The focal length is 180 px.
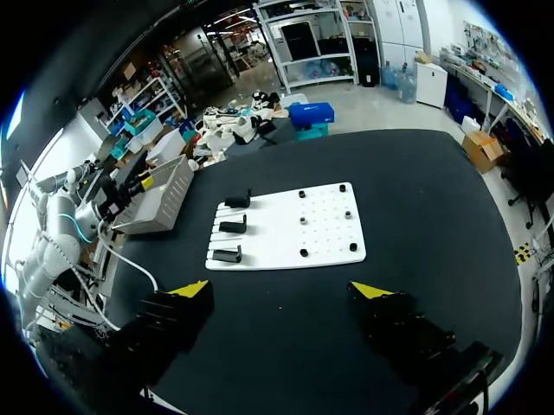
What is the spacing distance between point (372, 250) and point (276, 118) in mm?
821

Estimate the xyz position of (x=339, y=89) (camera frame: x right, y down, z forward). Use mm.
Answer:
(922, -2000, 2236)

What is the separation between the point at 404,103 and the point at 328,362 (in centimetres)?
277.7

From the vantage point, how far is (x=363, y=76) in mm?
2037

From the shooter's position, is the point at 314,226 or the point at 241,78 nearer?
the point at 314,226

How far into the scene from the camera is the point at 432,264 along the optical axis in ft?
0.713

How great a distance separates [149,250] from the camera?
43.8 cm

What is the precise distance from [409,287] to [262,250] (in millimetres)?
260

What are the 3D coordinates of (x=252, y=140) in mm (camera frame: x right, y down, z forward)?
(-133, -361, 798)

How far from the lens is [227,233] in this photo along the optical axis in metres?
0.367

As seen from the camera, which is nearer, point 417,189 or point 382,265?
point 382,265

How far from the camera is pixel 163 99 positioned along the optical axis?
2.452 meters

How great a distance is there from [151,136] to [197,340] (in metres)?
2.707

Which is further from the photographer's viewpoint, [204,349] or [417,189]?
[417,189]

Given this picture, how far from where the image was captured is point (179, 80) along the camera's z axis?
2.183 metres

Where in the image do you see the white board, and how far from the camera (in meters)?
(325, 228), 0.308 meters

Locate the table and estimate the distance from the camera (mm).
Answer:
(415, 208), 275 mm

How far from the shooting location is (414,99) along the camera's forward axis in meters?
1.568

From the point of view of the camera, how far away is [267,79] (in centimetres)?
336.6
